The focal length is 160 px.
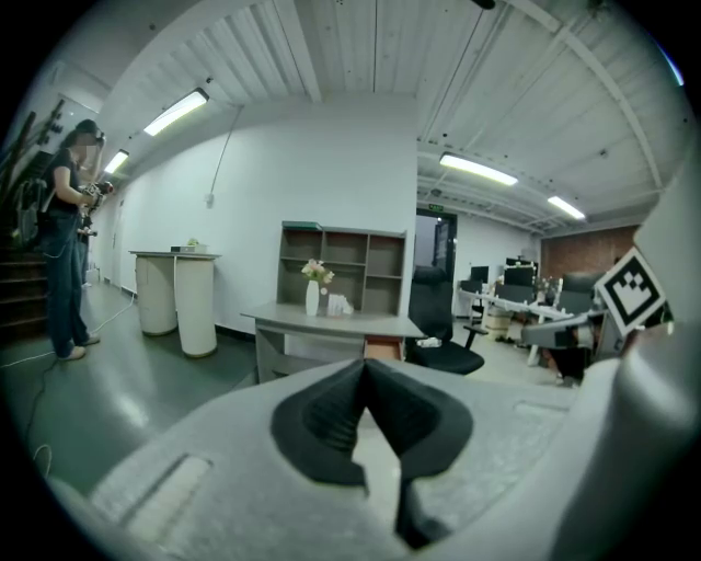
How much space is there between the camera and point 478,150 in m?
1.585

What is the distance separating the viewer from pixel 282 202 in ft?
3.951

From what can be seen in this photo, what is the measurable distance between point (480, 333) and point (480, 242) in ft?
10.746

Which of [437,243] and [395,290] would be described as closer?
[395,290]

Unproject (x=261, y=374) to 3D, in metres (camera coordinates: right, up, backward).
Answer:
(-0.606, -0.604, -0.872)

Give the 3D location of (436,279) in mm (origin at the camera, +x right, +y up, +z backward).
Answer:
(739, -13, -1462)

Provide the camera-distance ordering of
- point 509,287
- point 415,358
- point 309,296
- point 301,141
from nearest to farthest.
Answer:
point 309,296, point 415,358, point 301,141, point 509,287

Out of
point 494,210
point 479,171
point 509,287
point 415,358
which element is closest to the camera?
point 415,358

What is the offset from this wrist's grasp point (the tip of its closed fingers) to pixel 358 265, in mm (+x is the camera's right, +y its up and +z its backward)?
(1, 145, -1062)

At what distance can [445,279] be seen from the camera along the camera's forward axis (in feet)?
4.790

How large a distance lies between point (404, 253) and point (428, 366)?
2.454 feet

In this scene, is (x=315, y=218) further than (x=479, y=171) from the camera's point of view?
No

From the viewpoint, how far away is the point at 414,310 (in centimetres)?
141.0

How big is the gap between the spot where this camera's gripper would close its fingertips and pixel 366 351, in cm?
75.9

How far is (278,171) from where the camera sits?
46.95 inches

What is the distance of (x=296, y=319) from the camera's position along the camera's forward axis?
842mm

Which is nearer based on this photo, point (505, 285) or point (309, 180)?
point (309, 180)

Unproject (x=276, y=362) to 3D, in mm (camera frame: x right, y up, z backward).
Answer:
(-594, -615, -1069)

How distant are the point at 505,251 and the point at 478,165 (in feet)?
9.679

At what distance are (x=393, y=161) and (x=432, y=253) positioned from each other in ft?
10.233

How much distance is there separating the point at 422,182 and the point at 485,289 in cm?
223.8

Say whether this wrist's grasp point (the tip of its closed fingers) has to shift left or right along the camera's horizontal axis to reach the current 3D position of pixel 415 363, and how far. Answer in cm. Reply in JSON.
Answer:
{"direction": "right", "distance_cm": 40.4}

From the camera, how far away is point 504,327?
2194 mm

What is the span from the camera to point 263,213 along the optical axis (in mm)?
1217

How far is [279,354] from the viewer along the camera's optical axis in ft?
3.685

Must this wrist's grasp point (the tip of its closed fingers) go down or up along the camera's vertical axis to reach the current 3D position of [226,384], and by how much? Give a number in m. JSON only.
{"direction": "down", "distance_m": 0.567}

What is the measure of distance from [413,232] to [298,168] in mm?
1074
